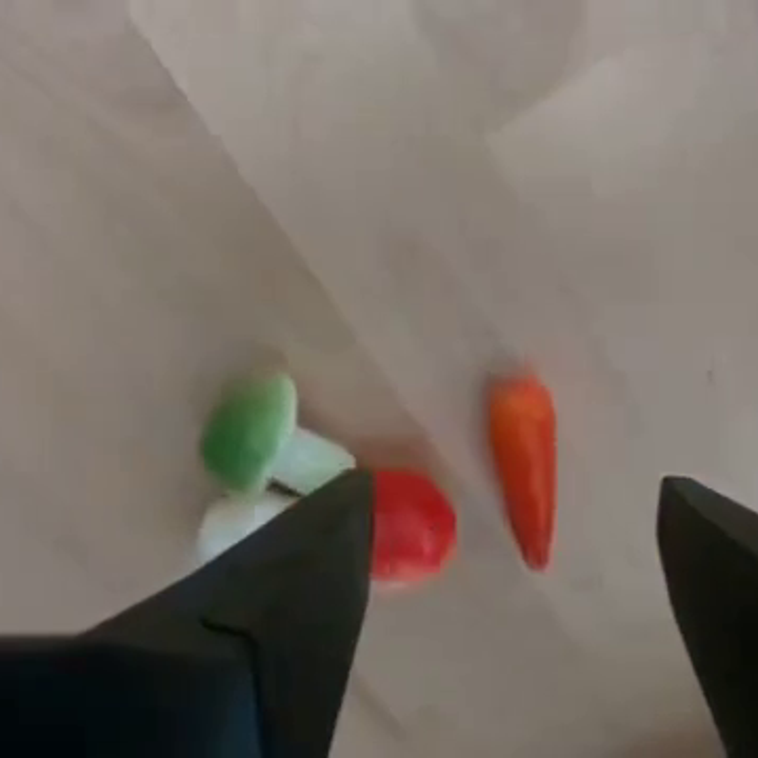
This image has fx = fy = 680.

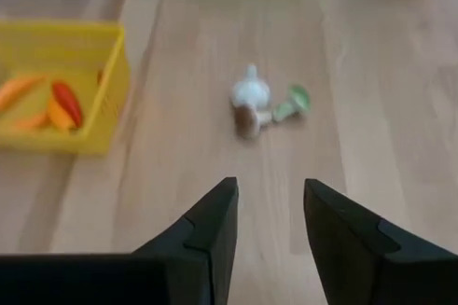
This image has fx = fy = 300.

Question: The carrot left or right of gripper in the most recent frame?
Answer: left

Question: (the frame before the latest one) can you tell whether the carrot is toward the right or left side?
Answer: right

